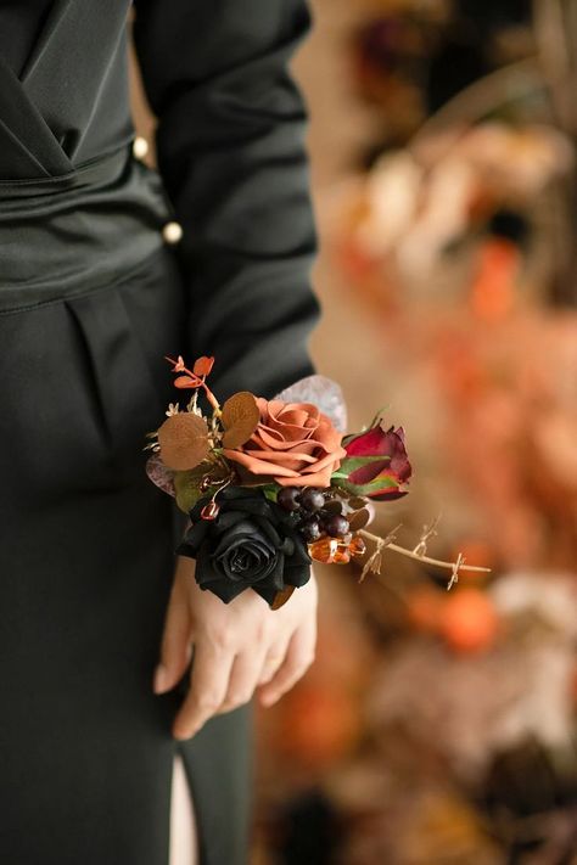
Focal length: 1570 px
Not the pixel distance, the real one: how far is the orange rose at column 291, row 445 from the surface at column 119, row 282?

approx. 16 centimeters

For this image, determine the depth of the surface at column 328, row 523.

approx. 75 centimeters

For the log: distance between the black rose at column 246, row 546 and the corsage bracelet at column 276, row 483?

approx. 4 centimeters

